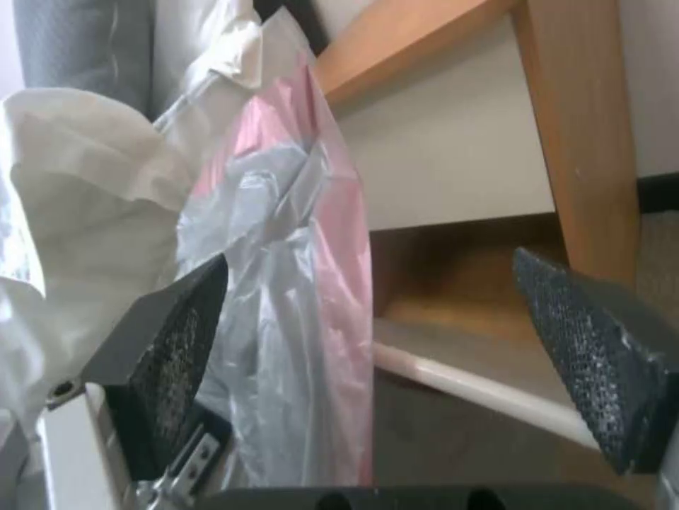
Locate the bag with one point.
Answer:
(283, 297)

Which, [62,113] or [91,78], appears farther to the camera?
[91,78]

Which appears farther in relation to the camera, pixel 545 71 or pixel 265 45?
pixel 265 45

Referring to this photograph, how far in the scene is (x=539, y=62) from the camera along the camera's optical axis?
0.266 metres

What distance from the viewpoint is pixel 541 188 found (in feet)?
1.055

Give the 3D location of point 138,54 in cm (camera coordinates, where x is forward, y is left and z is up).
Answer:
(59.6, 35.2, 26.3)

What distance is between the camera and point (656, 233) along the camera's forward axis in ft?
1.864

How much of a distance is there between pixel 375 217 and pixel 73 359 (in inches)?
14.00

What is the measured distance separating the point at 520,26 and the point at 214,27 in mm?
541

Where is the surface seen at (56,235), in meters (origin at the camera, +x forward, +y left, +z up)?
(0.347, 0.289, 0.015)

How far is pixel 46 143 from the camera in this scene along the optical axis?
33.0cm

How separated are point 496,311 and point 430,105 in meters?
0.343

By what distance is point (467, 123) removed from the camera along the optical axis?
1.077 ft

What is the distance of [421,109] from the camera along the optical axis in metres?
0.346

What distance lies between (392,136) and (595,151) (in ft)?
0.748

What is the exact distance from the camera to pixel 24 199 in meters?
0.306

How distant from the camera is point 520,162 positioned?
1.046 ft

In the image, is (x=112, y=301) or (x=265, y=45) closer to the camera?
(x=112, y=301)
